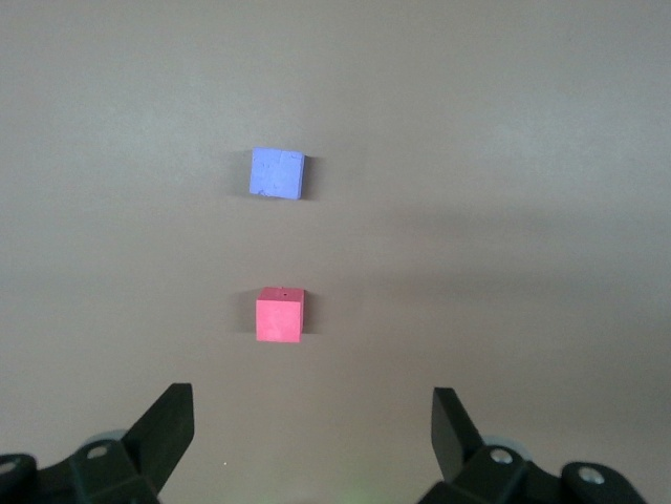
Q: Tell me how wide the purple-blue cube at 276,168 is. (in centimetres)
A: 6.3 cm
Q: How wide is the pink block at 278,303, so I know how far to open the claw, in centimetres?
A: 6.2 cm
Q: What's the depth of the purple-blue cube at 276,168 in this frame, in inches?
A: 20.1 in
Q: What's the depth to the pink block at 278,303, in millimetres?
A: 546 mm
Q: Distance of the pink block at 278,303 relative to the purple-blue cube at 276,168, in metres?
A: 0.177 m
